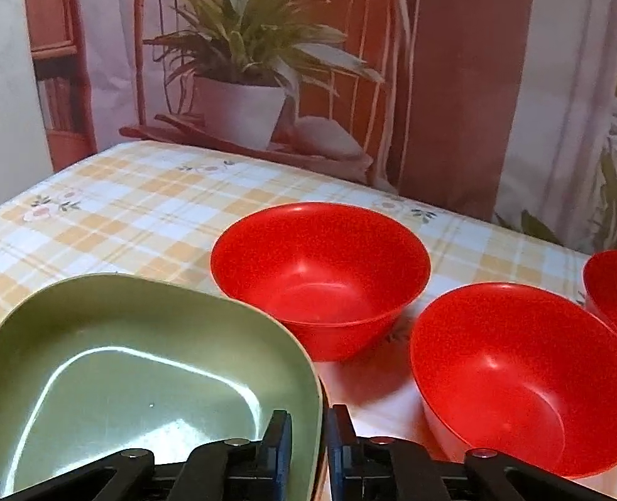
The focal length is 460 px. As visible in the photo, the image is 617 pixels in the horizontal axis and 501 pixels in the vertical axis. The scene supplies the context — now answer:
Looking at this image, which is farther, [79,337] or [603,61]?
[603,61]

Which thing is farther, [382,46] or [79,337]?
[382,46]

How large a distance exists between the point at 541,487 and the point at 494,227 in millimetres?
358

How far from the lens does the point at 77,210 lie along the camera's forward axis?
41.1 cm

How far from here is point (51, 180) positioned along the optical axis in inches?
18.74

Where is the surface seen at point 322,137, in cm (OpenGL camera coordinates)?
(1.6, 13.8, -55.9)

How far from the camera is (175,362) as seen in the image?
0.616ft

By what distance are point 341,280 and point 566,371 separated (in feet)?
0.492

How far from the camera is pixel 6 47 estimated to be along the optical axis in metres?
0.819

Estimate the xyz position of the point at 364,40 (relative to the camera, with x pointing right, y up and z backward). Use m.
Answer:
(0.059, 0.228, -0.469)

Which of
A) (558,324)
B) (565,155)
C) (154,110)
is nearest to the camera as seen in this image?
(558,324)

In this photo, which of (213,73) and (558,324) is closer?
(558,324)

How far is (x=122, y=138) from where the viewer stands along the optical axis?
744 mm

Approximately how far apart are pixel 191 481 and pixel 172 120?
664mm

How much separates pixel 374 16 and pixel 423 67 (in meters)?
0.075

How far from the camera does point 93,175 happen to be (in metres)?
0.479

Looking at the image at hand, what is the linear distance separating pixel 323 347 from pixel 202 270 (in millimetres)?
135

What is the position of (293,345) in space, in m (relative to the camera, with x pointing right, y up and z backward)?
(-0.006, -0.037, -0.179)

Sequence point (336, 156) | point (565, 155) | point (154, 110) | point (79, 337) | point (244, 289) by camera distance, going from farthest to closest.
1. point (154, 110)
2. point (336, 156)
3. point (565, 155)
4. point (244, 289)
5. point (79, 337)

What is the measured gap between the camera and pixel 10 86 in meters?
0.866

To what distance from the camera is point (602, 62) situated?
352 millimetres

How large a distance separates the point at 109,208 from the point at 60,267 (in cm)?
9.4

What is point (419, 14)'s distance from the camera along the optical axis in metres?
0.425
